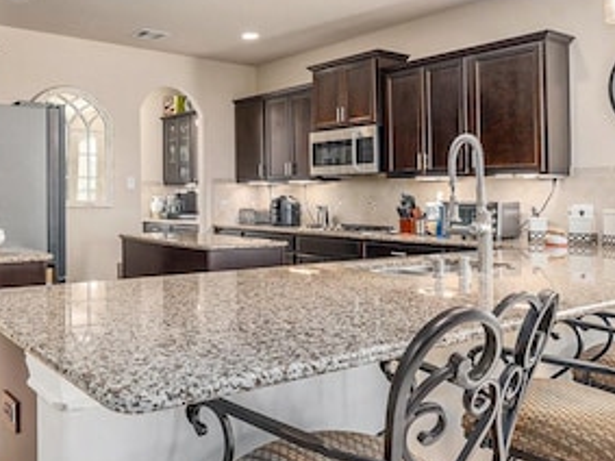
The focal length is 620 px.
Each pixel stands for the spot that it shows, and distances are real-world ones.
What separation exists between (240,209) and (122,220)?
139cm

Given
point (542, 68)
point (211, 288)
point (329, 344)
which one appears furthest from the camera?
point (542, 68)

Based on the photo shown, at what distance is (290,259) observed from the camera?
5420mm

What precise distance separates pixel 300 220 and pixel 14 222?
307 cm

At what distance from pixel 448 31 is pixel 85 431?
4700mm

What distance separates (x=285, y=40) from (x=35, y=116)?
2749 millimetres

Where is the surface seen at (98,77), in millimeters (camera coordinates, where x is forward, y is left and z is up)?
(5518, 1968, 1439)

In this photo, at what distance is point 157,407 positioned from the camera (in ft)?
2.62

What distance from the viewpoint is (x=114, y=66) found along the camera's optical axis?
18.5 ft

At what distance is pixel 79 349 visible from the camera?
98 centimetres

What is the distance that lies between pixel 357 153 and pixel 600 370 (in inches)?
151

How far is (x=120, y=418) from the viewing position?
1.15 metres

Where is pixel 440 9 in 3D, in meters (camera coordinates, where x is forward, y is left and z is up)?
(5.08, -0.97, 1.71)

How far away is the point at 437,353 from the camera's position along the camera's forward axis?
6.14ft

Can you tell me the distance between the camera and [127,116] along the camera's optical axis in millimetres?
5721

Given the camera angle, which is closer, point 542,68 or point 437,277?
point 437,277

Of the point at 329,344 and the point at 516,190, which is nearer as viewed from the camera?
the point at 329,344

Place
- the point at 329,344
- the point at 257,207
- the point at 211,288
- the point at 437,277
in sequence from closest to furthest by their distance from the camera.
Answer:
the point at 329,344 < the point at 211,288 < the point at 437,277 < the point at 257,207

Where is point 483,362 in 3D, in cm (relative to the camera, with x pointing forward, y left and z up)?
(96, -24, -19)

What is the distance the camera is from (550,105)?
4.32 metres

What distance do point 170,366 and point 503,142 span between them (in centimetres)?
392

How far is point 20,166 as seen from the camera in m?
3.72

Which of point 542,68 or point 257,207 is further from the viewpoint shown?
point 257,207
